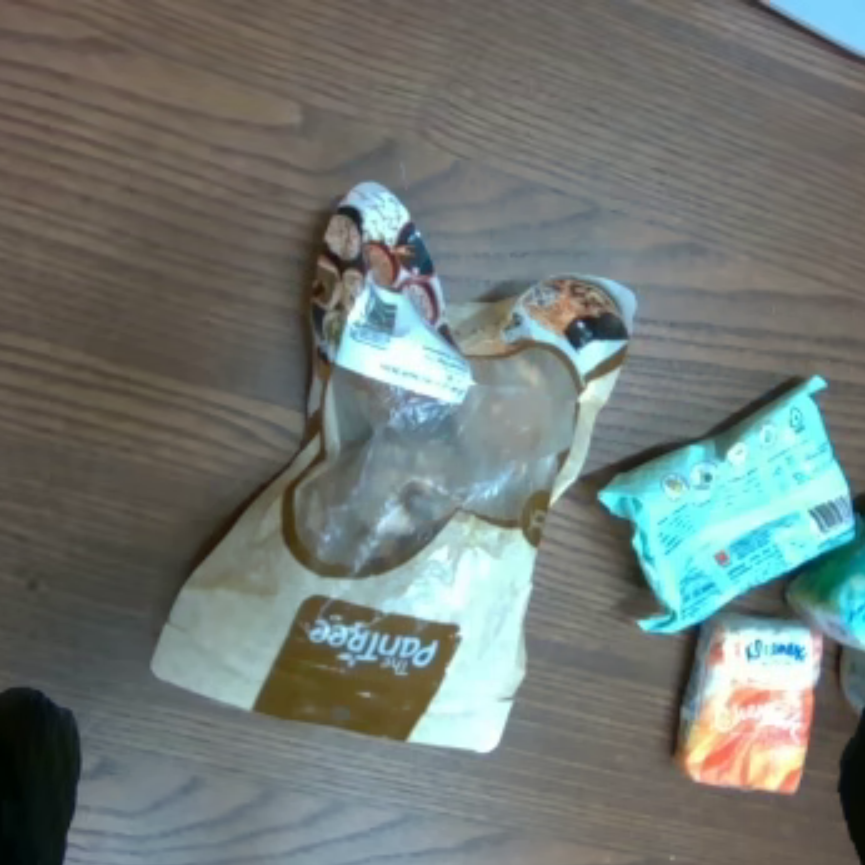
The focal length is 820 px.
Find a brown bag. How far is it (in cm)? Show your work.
Position in the image: (353, 601)
Edges: (317, 720), (487, 303)
Size in pixels = sqrt((487 - 317)^2 + (720 - 303)^2) = 450 px
Actual size ≈ 18.6 cm
Distance = focal length * actual size / size in pixels = 820 * 18.6 / 450 = 33.9 cm
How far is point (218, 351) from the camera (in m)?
0.335
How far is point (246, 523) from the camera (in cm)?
32.3
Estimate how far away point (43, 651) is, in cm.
33.2
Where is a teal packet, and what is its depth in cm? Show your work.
Position in the image: (736, 503)
Edges: (700, 440), (770, 578)
Size in pixels = sqrt((770 - 700)^2 + (578 - 440)^2) = 155 px
Actual size ≈ 6.9 cm
Distance = focal length * actual size / size in pixels = 820 * 6.9 / 155 = 36.5 cm
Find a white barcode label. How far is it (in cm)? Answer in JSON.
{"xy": [831, 516], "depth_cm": 36.2}
